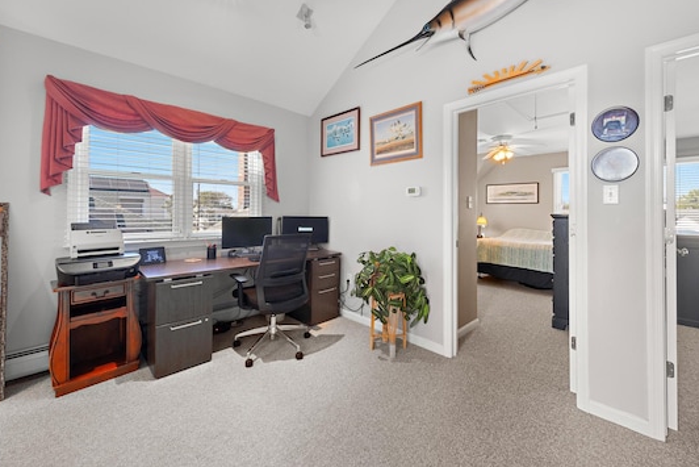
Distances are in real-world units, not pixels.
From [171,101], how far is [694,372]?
490cm

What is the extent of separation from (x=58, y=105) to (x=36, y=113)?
0.17 m

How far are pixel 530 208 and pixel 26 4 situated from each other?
25.3ft

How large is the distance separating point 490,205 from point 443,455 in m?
6.55

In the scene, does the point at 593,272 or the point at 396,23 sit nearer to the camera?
the point at 593,272

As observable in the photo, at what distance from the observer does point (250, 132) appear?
333cm

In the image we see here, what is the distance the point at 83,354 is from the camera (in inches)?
97.6

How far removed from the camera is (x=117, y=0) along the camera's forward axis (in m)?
2.22

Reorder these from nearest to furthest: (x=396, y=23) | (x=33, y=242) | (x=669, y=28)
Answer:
(x=669, y=28), (x=33, y=242), (x=396, y=23)

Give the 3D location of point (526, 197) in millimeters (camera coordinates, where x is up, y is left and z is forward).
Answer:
(791, -3835, 6589)

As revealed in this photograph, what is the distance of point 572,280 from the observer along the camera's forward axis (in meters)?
2.00

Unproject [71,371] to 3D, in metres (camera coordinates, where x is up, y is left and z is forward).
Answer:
(-1.00, 2.02, 2.25)

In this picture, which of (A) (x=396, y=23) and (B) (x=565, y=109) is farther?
(B) (x=565, y=109)

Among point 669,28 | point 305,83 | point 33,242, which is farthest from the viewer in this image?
point 305,83

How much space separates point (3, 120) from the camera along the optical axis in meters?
2.15

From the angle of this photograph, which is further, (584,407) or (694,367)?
(694,367)

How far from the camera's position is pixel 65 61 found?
7.69ft

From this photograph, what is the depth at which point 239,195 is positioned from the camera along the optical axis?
3490mm

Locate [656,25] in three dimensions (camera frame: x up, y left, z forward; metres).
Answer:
(1.13, -1.67, 1.62)

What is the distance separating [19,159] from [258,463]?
8.86ft

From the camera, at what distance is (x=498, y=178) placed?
23.2ft

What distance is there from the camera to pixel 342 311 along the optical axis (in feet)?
11.7

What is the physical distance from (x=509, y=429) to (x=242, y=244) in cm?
264
